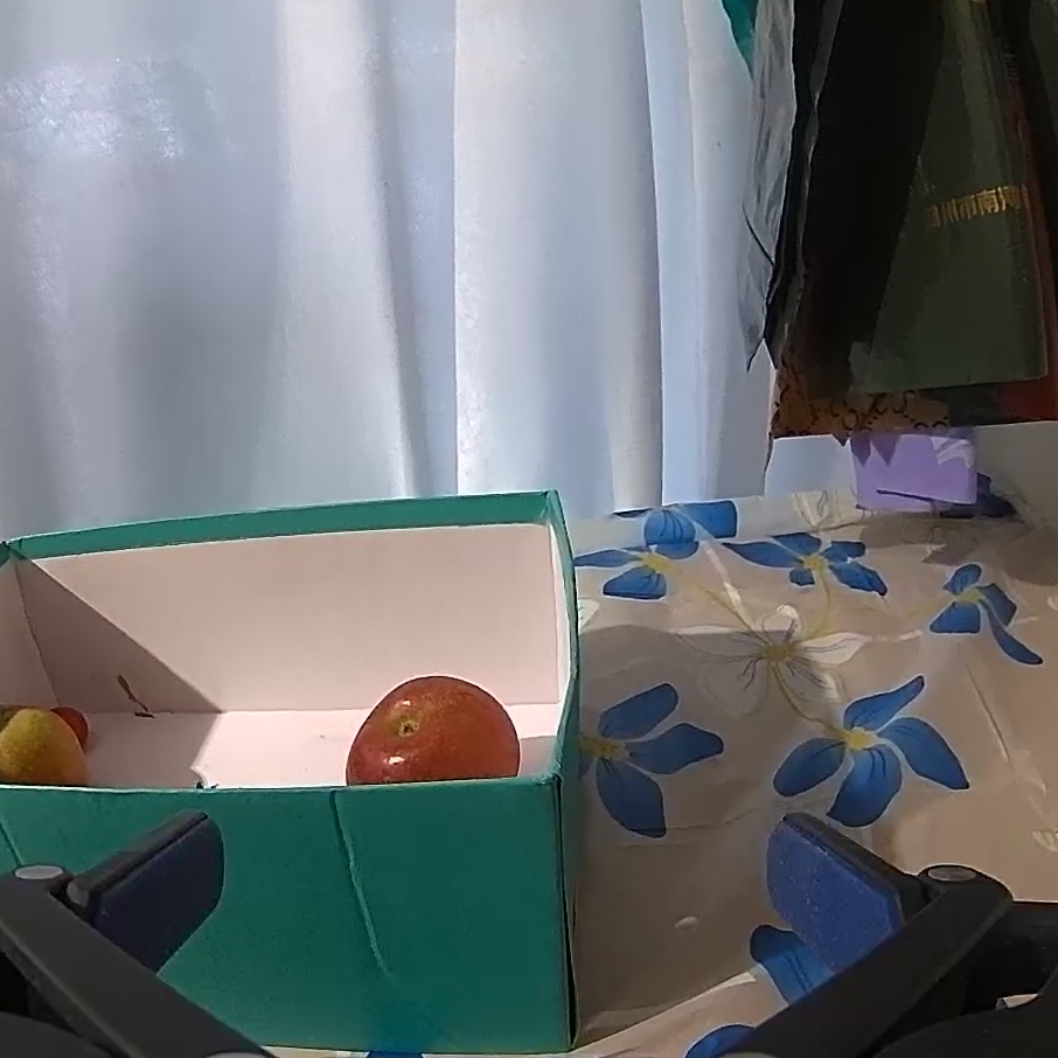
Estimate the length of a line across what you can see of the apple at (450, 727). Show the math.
Real size ≈ 6.0 cm
Edges: (357, 732), (513, 725)
Size in pixels = √((513 − 357)² + (732 − 725)²) = 156 px
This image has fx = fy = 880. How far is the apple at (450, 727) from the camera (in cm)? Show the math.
Depth = focal length × real size / size in pixels = 880 × 6.0 / 156 = 33.8 cm
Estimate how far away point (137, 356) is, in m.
0.51
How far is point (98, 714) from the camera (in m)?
0.44
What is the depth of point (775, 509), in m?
0.58
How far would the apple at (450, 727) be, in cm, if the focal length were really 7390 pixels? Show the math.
Depth = focal length × real size / size in pixels = 7390 × 6.0 / 156 = 284.2 cm
